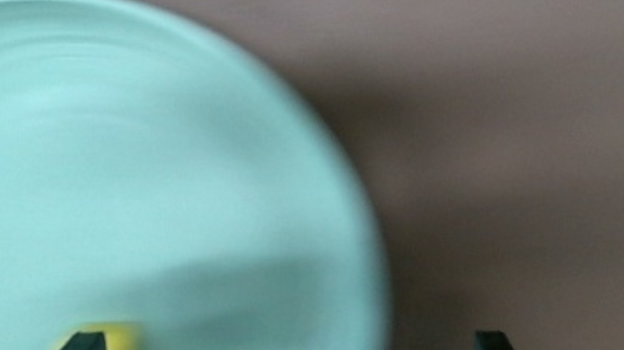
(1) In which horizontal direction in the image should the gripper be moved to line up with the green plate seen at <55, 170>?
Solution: Left
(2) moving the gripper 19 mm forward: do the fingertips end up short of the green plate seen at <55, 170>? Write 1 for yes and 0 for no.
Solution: 1
